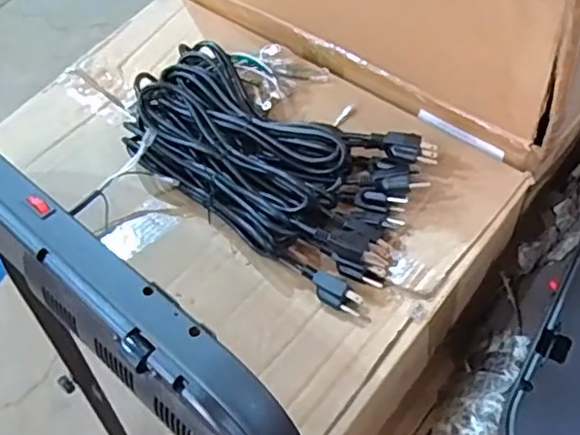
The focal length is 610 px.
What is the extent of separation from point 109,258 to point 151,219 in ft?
0.853

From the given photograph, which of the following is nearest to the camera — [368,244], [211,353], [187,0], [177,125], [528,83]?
[211,353]

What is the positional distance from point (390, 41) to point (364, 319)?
0.275 meters

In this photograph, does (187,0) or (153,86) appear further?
(187,0)

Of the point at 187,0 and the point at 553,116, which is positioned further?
the point at 187,0

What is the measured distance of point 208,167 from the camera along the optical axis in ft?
2.063

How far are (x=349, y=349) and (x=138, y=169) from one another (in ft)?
0.985

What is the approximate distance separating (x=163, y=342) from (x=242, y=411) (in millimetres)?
74

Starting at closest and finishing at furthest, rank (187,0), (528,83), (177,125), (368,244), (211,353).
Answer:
(211,353), (528,83), (368,244), (177,125), (187,0)

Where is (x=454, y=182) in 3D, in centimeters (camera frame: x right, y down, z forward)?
(16.5, -3.6, 61.6)

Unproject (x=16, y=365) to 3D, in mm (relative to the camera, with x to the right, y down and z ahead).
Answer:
(-700, 379, 1569)

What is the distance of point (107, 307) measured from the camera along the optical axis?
0.443m

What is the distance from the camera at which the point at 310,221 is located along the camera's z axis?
606mm

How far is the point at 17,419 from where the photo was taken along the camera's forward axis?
1522 mm

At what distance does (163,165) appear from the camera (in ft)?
2.094

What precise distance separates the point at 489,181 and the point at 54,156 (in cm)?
47.4

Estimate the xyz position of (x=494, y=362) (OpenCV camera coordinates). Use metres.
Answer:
(0.191, 0.135, 0.570)

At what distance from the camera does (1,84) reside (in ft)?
6.823

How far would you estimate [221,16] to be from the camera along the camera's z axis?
767 millimetres

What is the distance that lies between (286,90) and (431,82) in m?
0.171

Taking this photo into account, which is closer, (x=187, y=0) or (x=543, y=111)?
(x=543, y=111)

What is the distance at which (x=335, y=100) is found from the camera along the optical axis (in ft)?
2.256

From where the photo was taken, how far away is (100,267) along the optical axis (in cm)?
46.0
